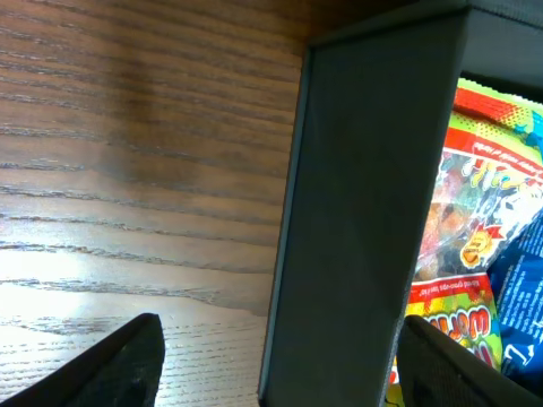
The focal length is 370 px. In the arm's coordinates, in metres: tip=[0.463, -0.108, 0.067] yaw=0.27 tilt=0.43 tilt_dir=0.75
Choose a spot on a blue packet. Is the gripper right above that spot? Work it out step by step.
Blue packet: at (542, 273)
Where the gripper would land: (214, 239)
Error right in the image ≈ 0.170 m
Error up in the image ≈ -0.029 m
Image right, in the arm's axes = (cos(yaw), sin(yaw)) = (cos(0.27), sin(0.27)) = (0.964, 0.267)
Image up, in the arm's axes = (-sin(yaw), cos(yaw)) = (-0.267, 0.964)
Move = error right × image right + error up × image up = 0.170 × (0.964, 0.267) + (-0.029) × (-0.267, 0.964) = (0.172, 0.017) m
Goal = tip + move = (0.463, -0.108) + (0.172, 0.017) = (0.635, -0.091) m
Length of the move = √(0.172² + 0.017²) = 0.173 m
Lined up (within 0.02 m)? 0.173 ≥ 0.02, so no
